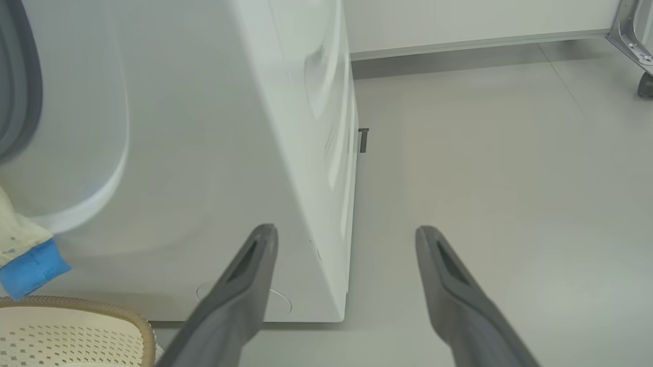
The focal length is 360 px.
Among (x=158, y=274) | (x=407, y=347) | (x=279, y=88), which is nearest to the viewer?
(x=279, y=88)

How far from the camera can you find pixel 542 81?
2.677ft

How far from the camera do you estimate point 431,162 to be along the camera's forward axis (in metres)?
0.672

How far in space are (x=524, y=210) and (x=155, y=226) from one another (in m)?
0.529

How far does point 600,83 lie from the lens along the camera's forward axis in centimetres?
77.8

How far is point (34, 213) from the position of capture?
34.1 cm

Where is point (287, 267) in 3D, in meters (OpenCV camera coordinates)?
(-0.039, 0.084, 0.348)

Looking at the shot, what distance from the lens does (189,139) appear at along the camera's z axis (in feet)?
0.778

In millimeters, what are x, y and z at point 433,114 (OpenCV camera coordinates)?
(234, -152, 789)

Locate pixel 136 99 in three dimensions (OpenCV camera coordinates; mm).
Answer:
(-116, -51, 217)

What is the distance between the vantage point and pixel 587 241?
500mm

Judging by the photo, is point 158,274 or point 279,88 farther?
point 158,274

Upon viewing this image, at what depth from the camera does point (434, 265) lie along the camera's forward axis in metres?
0.089

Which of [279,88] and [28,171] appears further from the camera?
[28,171]

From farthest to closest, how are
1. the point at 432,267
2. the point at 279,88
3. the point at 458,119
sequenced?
the point at 458,119
the point at 279,88
the point at 432,267

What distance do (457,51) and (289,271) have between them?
87.1 centimetres

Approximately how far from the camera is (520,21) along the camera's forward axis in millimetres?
800

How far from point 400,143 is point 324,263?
0.445 m

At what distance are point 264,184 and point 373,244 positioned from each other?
0.326 m

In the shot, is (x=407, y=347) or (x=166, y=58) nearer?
(x=166, y=58)

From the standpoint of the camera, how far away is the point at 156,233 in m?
0.318

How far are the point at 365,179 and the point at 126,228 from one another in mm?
436

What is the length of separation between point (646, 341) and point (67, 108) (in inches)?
24.64
